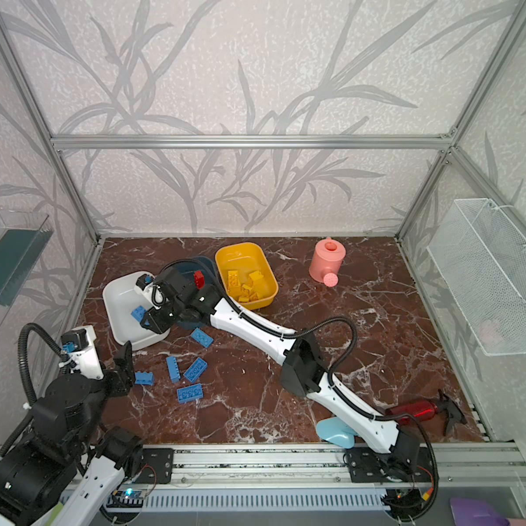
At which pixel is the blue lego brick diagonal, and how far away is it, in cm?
(198, 367), 88.6 cm
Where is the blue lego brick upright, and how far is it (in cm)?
(172, 360), 89.4 cm
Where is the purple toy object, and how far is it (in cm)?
(480, 511), 68.7 cm
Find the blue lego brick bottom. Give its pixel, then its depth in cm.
(191, 392), 84.5 cm
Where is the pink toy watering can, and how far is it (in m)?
(329, 253), 1.022 m
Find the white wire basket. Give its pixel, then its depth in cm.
(506, 307), 77.8 cm
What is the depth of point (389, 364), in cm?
91.1
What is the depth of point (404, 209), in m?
1.188
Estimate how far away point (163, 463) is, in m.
0.746
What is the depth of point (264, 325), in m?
0.652
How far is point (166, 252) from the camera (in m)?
1.189
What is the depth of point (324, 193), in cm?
113.8
